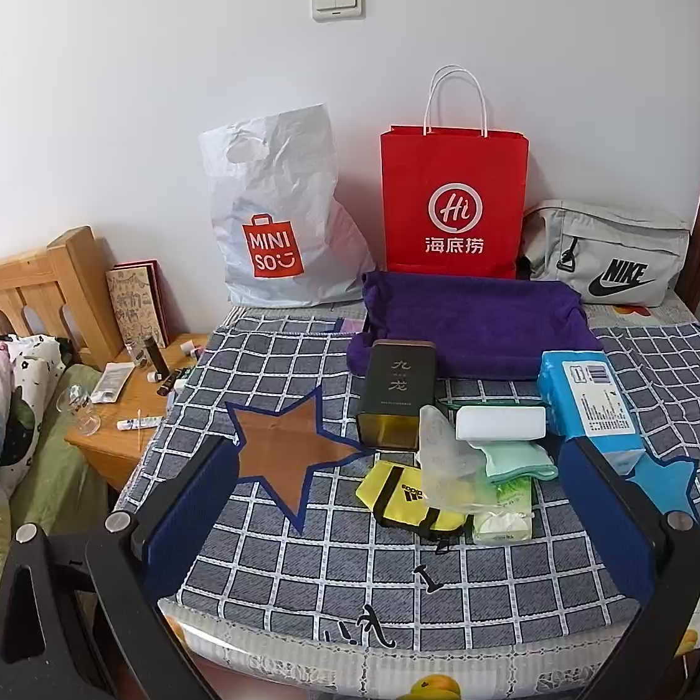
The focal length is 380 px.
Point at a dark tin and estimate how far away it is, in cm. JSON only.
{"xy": [397, 396], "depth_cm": 39.6}
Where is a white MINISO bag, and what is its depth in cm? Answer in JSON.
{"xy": [276, 215], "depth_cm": 50.1}
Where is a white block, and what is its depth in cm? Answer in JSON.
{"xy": [501, 424], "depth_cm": 33.6}
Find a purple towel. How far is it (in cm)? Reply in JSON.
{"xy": [472, 324], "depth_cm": 59.0}
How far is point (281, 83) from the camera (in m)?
0.56
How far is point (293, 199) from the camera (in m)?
0.49
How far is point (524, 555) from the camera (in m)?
0.31
